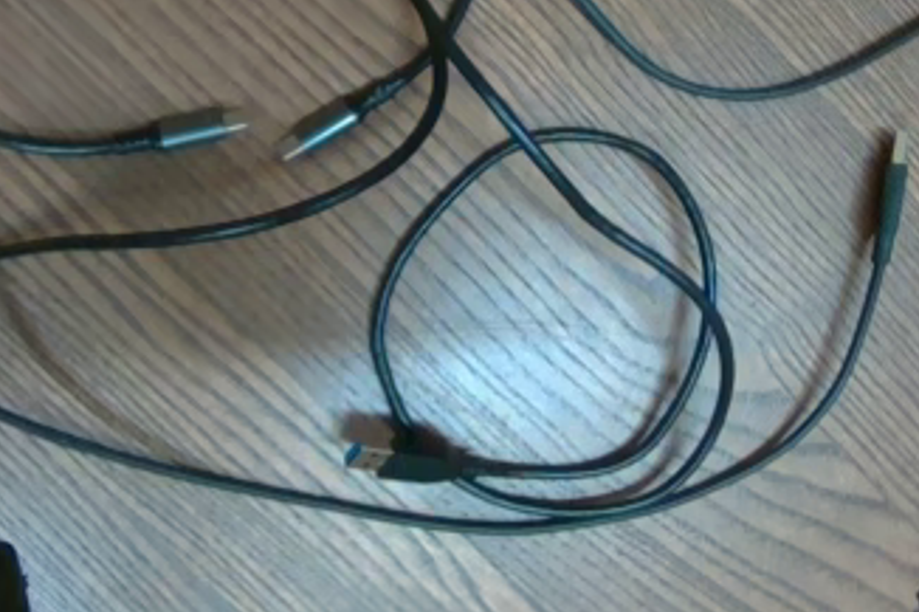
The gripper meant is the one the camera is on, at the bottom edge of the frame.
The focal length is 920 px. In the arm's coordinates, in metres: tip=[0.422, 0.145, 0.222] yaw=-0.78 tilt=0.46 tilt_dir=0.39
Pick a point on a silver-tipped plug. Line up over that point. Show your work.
Silver-tipped plug: at (201, 128)
Spot straight below the gripper: (356, 347)
Error right in the picture ≈ -0.052 m
Error up in the picture ≈ 0.074 m
Picture right, in the arm's axes = (cos(yaw), sin(yaw)) = (cos(-0.78), sin(-0.78)) = (0.711, -0.703)
Picture up, in the arm's axes = (-sin(yaw), cos(yaw)) = (0.703, 0.711)
Move = error right * picture right + error up * picture up = -0.052 * (0.711, -0.703) + 0.074 * (0.703, 0.711) = (0.015, 0.089) m
Goal = tip + move = (0.422, 0.145) + (0.015, 0.089) = (0.437, 0.234) m
Distance to move = sqrt(0.015^2 + 0.089^2) = 0.090 m
Lined up to begin with (within 0.02 m)? 0.090 >= 0.02, so no
